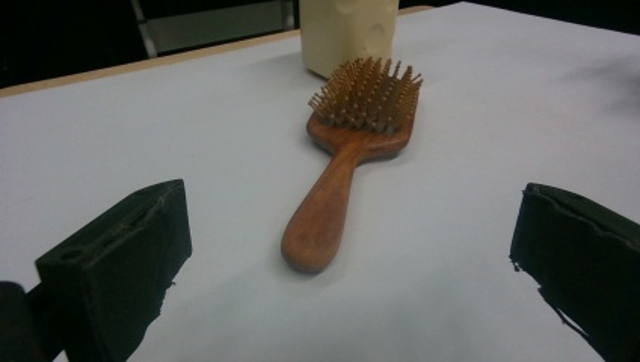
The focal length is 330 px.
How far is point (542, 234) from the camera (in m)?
0.079
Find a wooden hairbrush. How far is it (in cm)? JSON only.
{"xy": [347, 151], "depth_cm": 23.1}
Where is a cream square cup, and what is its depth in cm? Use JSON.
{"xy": [347, 33], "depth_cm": 31.6}
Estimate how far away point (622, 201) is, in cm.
21.7
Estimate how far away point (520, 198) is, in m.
0.219
